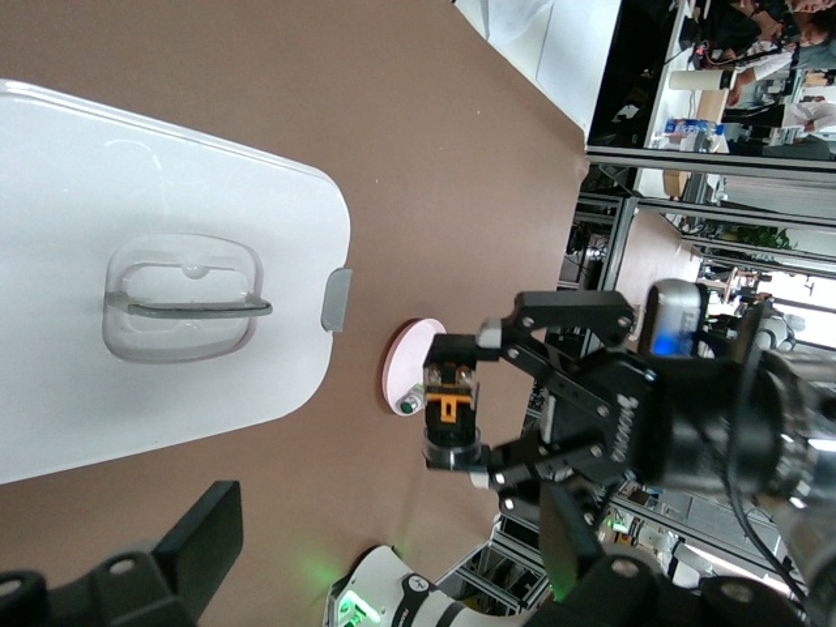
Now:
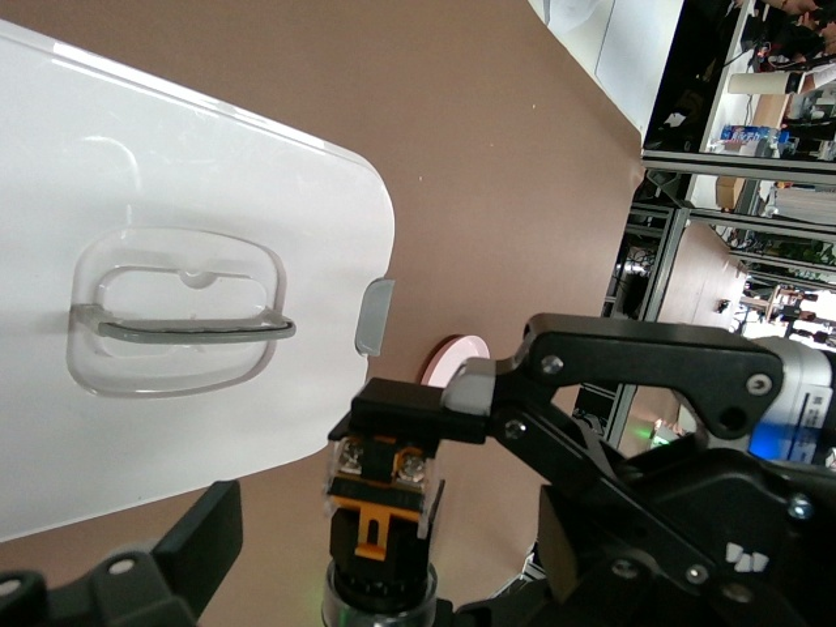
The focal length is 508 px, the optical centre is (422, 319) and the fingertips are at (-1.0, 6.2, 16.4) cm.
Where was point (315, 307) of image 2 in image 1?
[287, 292]
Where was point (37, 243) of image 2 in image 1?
[80, 248]
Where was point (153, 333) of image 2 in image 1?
[167, 311]
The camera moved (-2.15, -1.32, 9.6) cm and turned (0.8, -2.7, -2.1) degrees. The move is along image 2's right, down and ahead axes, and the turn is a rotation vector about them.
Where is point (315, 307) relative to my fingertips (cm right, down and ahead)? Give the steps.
Match in image 1: (287, 292)
Lens distortion: small
With the camera's turn undone = (287, 292) rotated by (-0.8, 2.7, 2.1) degrees = (313, 295)
Disparity in y = 295 - 307 = -12 px
Pixels from centre = 295 - 319 = -24 px
Depth = (focal length * move down - pixels from centre * move ahead) / disparity = (508 * (-1.32) - (-24) * 9.6) / (-12) = (-670.56 - (-230.4)) / (-12) = -440.16 / (-12) = 36.7 cm
Right of the camera = (x - centre x) * depth / focal length = (315 - 422) * 36.7 / 508 = -7.7 cm
Down from the camera = (y - centre y) * depth / focal length = (307 - 319) * 36.7 / 508 = -0.9 cm
Offset = (right, down, depth) - fingertips = (-7.7, -0.9, 36.7) - (-1.0, 6.2, 16.4) = (-6.7, -7.1, 20.3) cm
Between the fingers? no
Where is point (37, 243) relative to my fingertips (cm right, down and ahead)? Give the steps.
Match in image 1: (80, 248)
Lens distortion: small
With the camera's turn undone = (80, 248) rotated by (-0.8, 2.7, 2.1) degrees = (117, 246)
Disparity in x = 117 - 37 = 80 px
Pixels from centre = 117 - 422 = -305 px
Depth = (focal length * move right - pixels from centre * move ahead) / disparity = (508 * (-2.15) - (-305) * 9.6) / 80 = (-1092.2 - (-2928)) / 80 = 1835.8 / 80 = 22.9 cm
Right of the camera: about -17.6 cm
Down from the camera: about -3.5 cm
Offset = (right, down, depth) - fingertips = (-17.6, -3.5, 22.9) - (-1.0, 6.2, 16.4) = (-16.6, -9.7, 6.5) cm
Between the fingers? no
